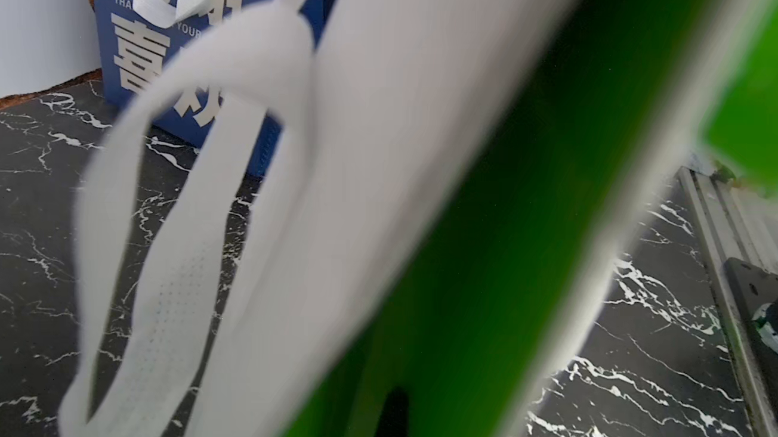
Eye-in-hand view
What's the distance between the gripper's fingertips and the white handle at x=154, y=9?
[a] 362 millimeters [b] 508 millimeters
a
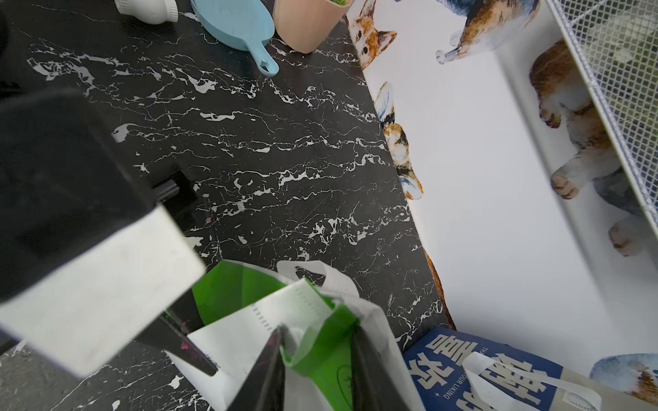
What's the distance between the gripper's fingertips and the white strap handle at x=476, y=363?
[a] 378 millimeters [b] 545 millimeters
a
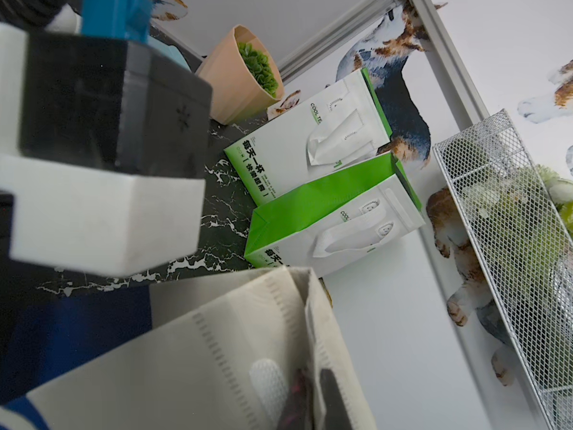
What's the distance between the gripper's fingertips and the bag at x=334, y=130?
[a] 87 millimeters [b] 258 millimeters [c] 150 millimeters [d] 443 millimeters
d
